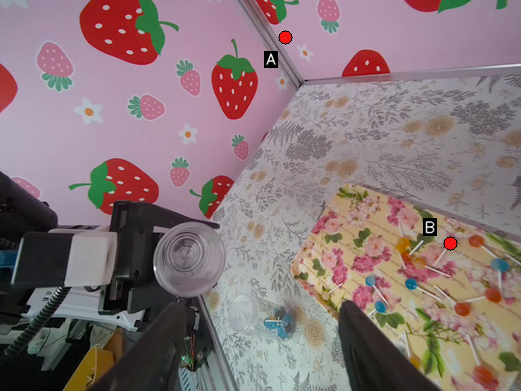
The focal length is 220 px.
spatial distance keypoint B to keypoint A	701 millimetres
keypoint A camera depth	709 millimetres
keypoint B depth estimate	313 millimetres
